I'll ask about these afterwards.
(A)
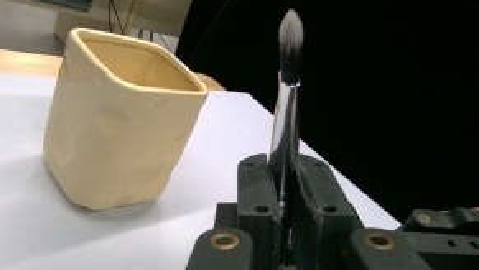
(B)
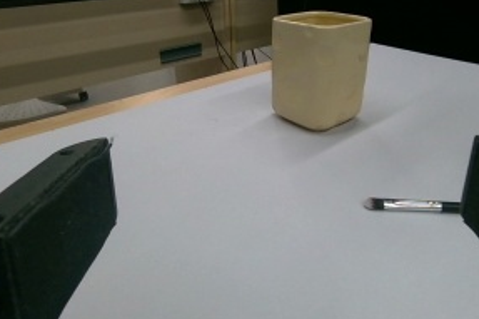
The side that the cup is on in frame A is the left.
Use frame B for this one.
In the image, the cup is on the right.
